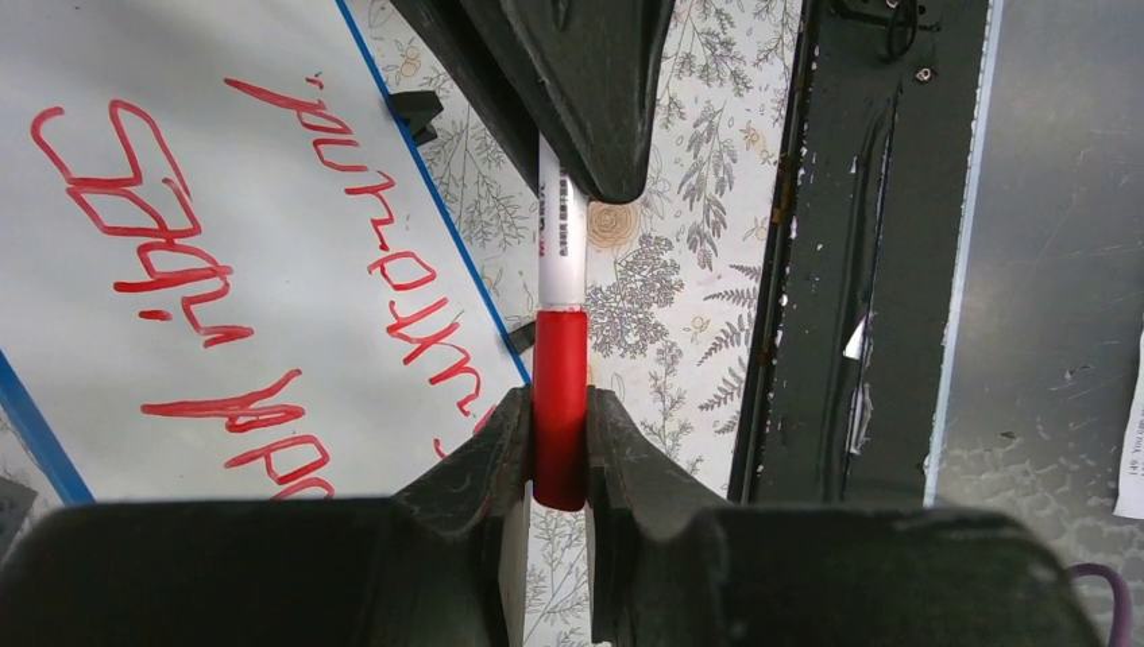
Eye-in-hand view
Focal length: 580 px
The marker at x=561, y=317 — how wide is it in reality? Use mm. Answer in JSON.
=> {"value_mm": 10}
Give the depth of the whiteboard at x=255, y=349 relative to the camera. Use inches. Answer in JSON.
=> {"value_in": 8.9}
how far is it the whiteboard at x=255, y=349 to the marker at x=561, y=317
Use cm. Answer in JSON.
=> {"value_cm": 16.5}
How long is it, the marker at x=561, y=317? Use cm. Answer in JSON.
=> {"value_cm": 6.9}
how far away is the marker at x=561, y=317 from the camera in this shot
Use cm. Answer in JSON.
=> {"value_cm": 11.7}
